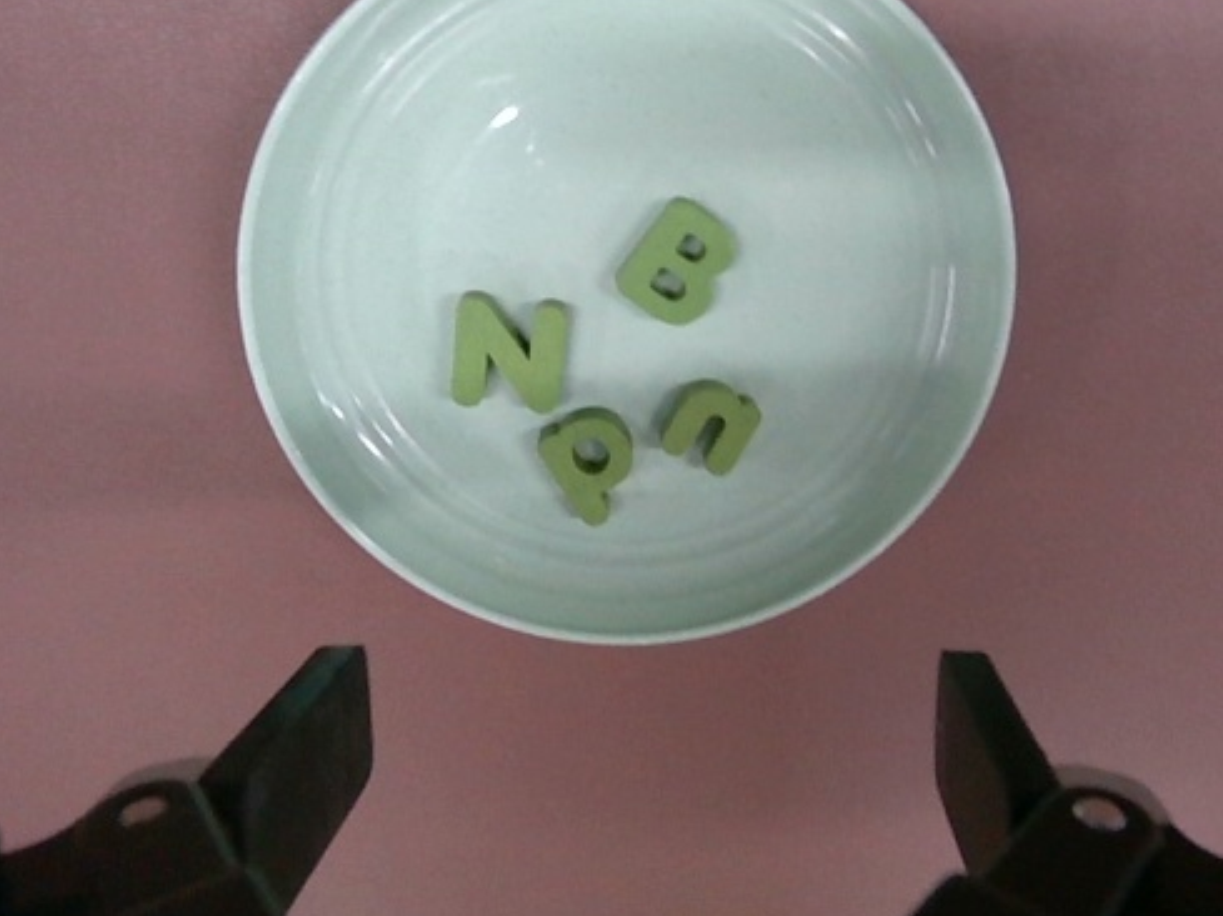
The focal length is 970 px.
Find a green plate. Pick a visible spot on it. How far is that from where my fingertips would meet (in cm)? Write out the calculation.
Where the fingertips would meet: at (652, 705), depth ≈ 16.4 cm
Green plate: at (381, 106), depth ≈ 24.5 cm
Ahead = object depth − fingertip depth = 24.5 − 16.4 = 8.1 cm
Right of the fingertips ≈ -7.4 cm
Down from the fingertips ≈ -12.1 cm
Total distance = √(ahead² + right² + down²) = √(8.1² + (-7.4)² + (-12.1)²) = 16.3 cm
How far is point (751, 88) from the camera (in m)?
0.259
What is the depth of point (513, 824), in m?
0.330
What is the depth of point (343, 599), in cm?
29.6
